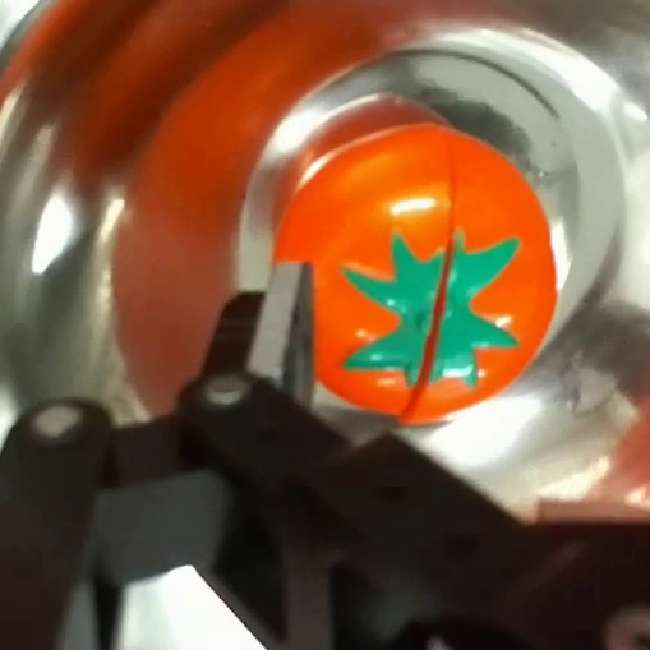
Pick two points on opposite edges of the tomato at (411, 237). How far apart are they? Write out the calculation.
True span ~ 5.7 cm
Endpoints: (377, 134), (467, 407)
Span in pixels = sqrt((467 - 377)**2 + (407 - 134)**2) = 287 px
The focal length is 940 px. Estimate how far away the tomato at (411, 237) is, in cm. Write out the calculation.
Depth = focal length * true span / span in pixels = 940 * 5.7 / 287 = 18.7 cm
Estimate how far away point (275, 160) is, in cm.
19.4
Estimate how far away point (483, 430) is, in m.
0.212
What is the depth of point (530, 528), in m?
0.088
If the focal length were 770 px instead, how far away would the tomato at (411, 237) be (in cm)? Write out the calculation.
Depth = focal length * true span / span in pixels = 770 * 5.7 / 287 = 15.3 cm
